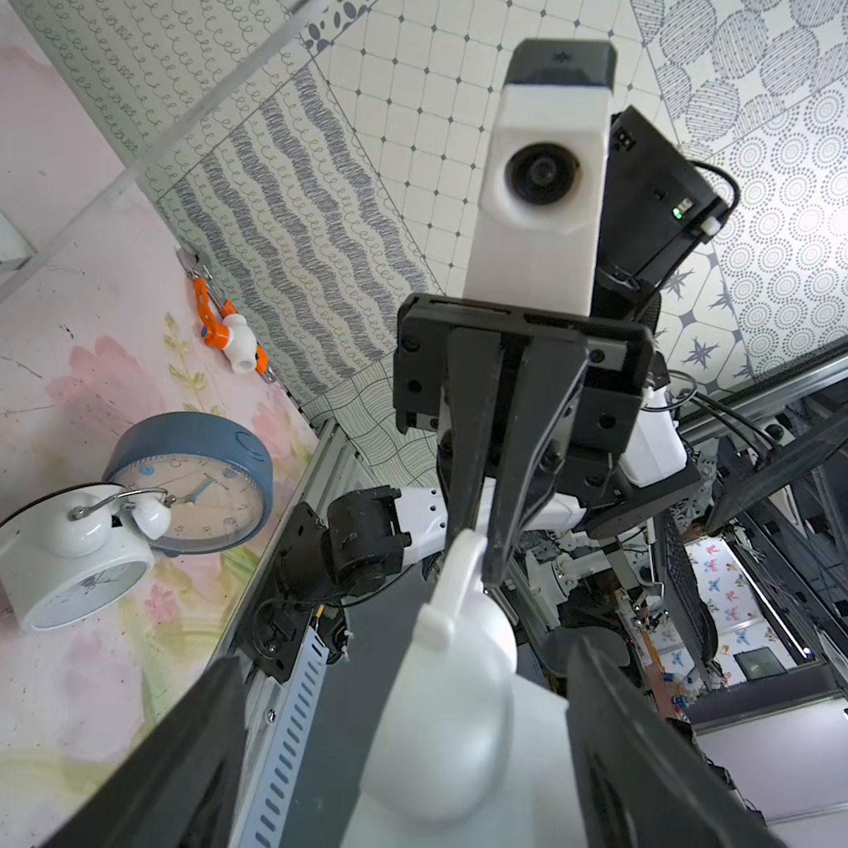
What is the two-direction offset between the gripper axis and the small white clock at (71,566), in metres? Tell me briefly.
Shift 0.189 metres left and 0.104 metres down.
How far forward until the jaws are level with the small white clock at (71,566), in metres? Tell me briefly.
0.139 metres in the pointing direction.
